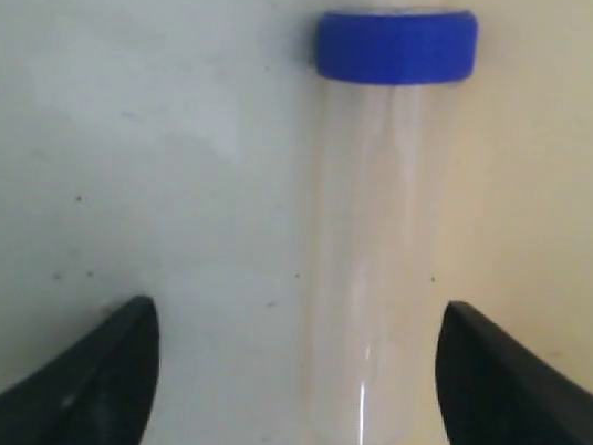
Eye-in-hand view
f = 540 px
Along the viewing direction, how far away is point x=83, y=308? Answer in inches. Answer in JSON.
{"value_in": 4.5}
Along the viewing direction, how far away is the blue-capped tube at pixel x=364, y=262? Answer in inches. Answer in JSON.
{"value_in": 5.6}
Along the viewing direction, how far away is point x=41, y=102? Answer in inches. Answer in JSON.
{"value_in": 3.9}
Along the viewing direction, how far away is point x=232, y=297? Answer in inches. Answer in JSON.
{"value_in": 5.1}
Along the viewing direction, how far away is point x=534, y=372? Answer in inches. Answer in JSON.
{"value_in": 3.5}
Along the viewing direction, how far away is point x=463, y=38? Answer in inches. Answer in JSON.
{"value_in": 4.5}
